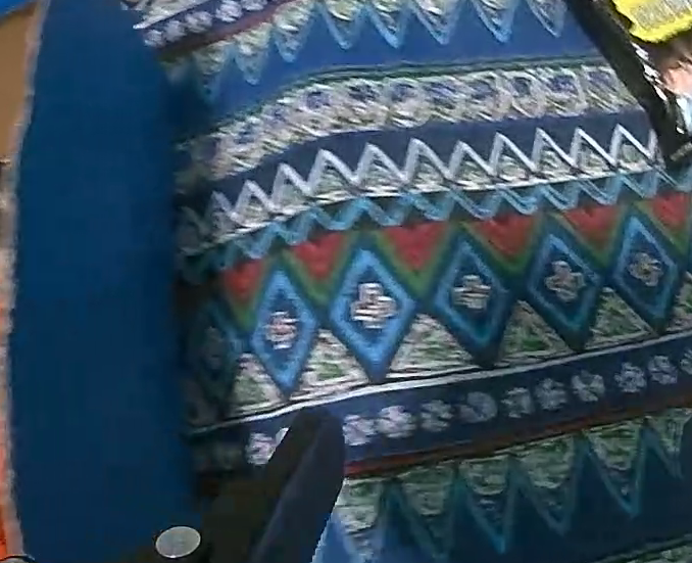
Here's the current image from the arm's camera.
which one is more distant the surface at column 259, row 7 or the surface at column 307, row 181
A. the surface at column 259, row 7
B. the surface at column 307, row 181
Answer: A. the surface at column 259, row 7
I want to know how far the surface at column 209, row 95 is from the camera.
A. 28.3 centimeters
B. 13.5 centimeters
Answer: A. 28.3 centimeters
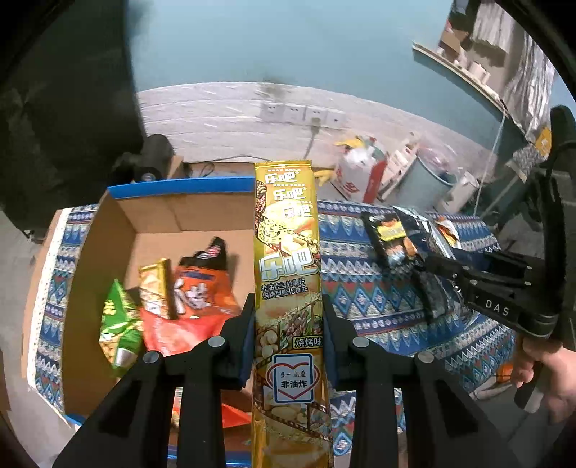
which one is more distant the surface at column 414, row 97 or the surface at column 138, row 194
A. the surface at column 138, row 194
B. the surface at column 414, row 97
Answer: B. the surface at column 414, row 97
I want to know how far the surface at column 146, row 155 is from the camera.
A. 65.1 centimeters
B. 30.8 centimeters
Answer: A. 65.1 centimeters
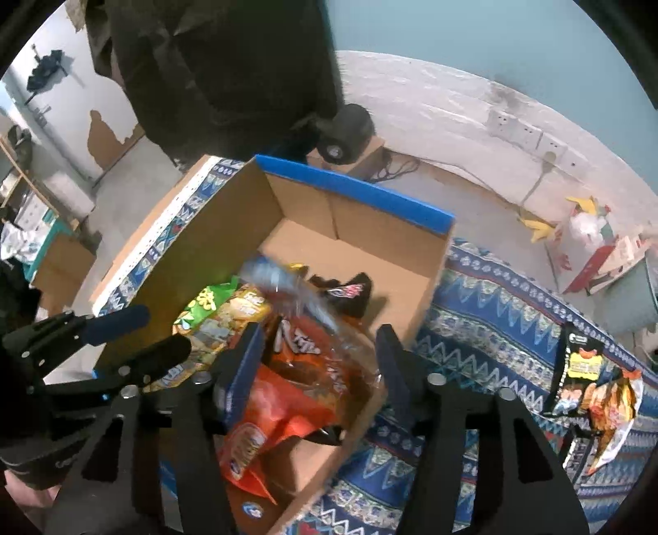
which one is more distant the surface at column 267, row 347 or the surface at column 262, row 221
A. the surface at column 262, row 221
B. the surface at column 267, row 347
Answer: A. the surface at column 262, row 221
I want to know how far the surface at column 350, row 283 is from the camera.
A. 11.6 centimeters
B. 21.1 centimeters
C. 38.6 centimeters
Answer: B. 21.1 centimeters
